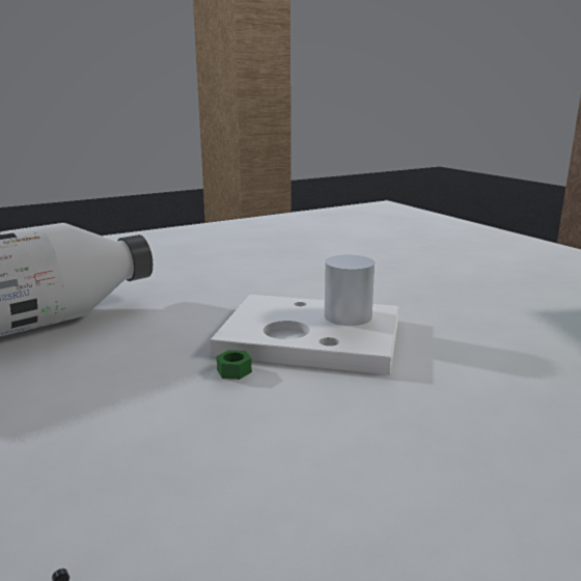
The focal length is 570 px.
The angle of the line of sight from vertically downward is 70 deg.
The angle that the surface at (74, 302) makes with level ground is 67 deg.
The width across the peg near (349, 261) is 2.8 cm.
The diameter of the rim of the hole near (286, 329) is 2.6 cm.
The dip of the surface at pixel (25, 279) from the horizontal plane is 73 deg.
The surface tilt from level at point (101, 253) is 61 deg.
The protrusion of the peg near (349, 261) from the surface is 3.4 cm.
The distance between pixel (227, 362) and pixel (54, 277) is 11.9 cm.
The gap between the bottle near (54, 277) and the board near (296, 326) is 6.7 cm.
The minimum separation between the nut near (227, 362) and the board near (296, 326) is 0.6 cm.
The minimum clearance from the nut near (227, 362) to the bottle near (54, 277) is 10.0 cm.
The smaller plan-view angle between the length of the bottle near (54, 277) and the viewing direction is 50 deg.
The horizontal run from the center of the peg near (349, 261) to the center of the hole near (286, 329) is 4.1 cm.
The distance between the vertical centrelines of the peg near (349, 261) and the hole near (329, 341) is 3.8 cm.
